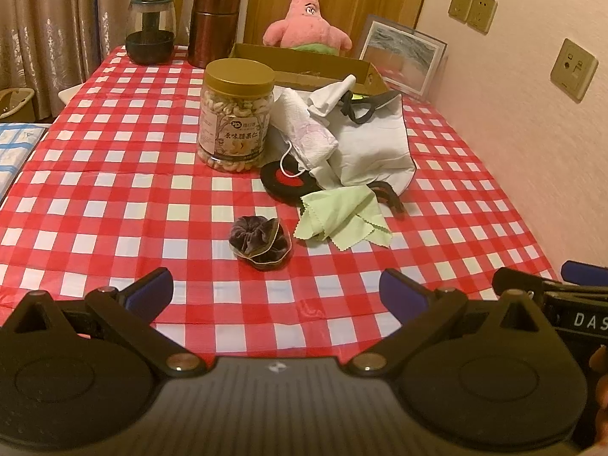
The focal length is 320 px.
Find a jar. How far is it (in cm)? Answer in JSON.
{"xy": [236, 101], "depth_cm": 37.9}
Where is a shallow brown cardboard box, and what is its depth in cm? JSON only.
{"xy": [302, 70], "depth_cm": 72.2}
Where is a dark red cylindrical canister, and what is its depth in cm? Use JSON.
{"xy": [215, 5], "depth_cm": 59.7}
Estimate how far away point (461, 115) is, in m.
0.65
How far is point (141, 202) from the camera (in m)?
0.37
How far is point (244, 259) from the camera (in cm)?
33.8
